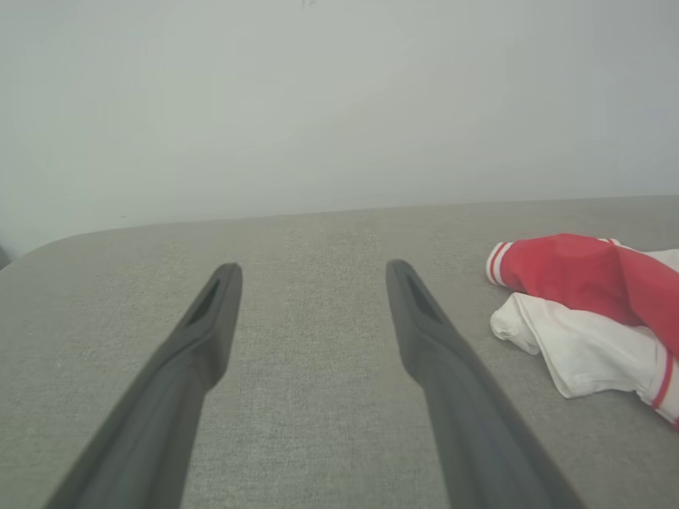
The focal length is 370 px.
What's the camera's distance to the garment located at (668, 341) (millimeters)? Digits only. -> 203
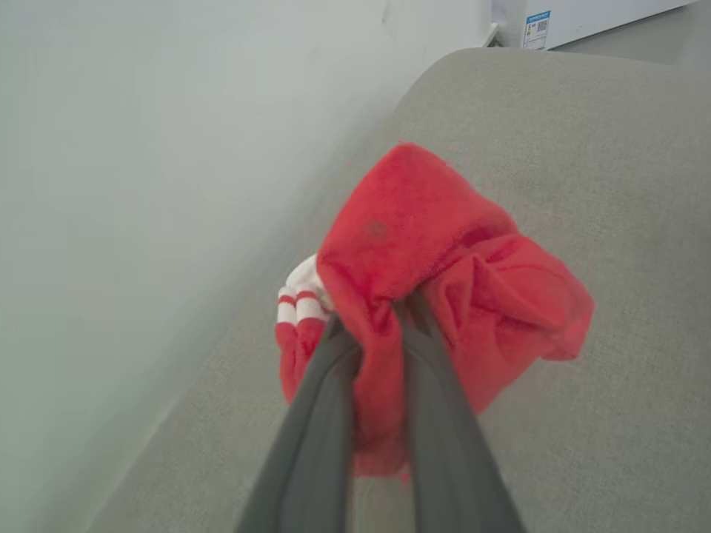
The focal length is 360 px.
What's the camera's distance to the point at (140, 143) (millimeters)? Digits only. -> 407
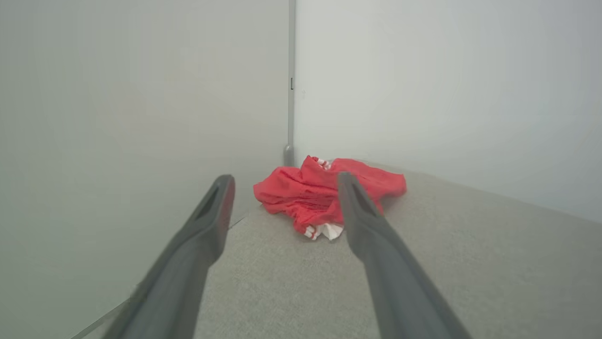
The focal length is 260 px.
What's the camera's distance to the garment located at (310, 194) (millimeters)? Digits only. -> 338
